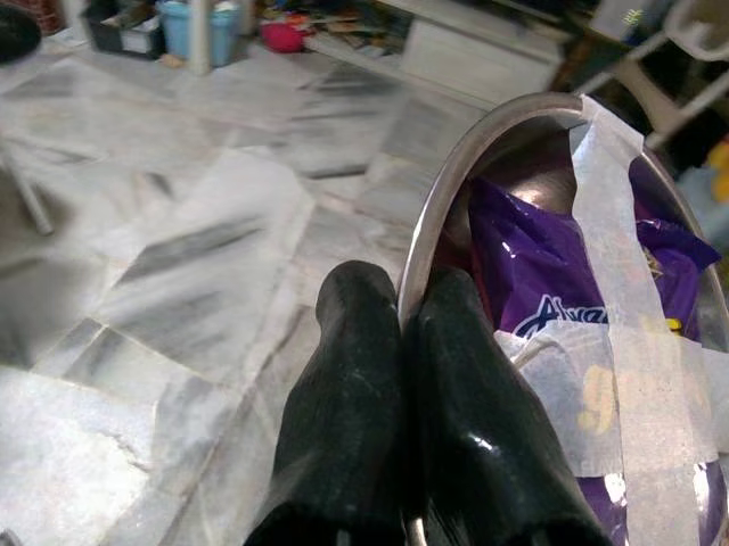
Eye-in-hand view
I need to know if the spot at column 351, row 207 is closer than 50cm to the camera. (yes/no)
No
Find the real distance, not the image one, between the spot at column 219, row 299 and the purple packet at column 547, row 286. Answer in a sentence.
Measured in 3D, the distance from the spot at column 219, row 299 to the purple packet at column 547, row 286 is 93.7cm.
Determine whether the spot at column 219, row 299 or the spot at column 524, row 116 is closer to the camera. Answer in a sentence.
The spot at column 219, row 299 and the spot at column 524, row 116 differ in depth, and the closer of them is the spot at column 524, row 116.
